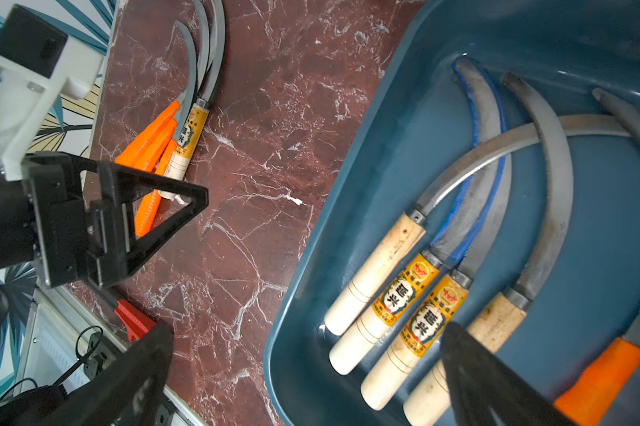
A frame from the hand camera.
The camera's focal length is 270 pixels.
fingertip distance (the dark teal tray located at 580,31) (cm): 24.1
EE-frame delta to the orange sickle handle located at 586,401 (cm; positive means left and down and forward): (-19.9, 12.6, 4.5)
